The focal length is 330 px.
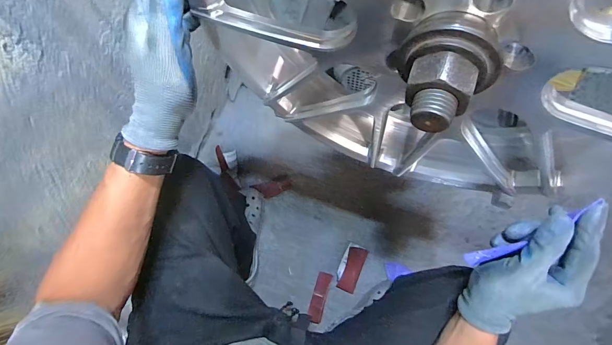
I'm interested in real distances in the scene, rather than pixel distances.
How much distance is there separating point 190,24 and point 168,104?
0.402ft

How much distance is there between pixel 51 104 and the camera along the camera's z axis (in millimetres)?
501

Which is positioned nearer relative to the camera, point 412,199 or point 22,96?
point 22,96

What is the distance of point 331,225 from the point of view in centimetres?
91.7

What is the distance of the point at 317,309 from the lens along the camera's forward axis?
82.8cm

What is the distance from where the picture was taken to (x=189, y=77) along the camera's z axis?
30.1cm

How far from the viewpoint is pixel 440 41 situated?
0.28 meters

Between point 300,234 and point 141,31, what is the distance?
69.5 centimetres

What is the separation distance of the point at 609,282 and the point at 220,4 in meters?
1.11

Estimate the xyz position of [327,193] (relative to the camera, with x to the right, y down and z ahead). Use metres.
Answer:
(0.066, 0.066, 1.010)

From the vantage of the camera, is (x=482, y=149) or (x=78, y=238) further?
(x=482, y=149)

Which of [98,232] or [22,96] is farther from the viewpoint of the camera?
[22,96]

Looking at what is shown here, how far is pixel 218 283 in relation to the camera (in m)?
0.48

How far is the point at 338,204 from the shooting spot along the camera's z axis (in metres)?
1.01

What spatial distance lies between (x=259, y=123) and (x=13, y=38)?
628 mm

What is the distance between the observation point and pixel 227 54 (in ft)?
1.37

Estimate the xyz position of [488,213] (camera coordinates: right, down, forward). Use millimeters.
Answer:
(518, 116, 925)

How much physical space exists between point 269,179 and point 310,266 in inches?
10.74

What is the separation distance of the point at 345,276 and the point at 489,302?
526 millimetres

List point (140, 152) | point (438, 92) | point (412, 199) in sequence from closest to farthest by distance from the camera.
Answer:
1. point (438, 92)
2. point (140, 152)
3. point (412, 199)

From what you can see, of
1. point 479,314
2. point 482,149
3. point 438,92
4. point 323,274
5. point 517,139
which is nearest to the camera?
point 438,92

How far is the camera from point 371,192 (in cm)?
100.2

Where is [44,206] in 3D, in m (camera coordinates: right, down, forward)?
(-0.434, 0.056, 0.541)
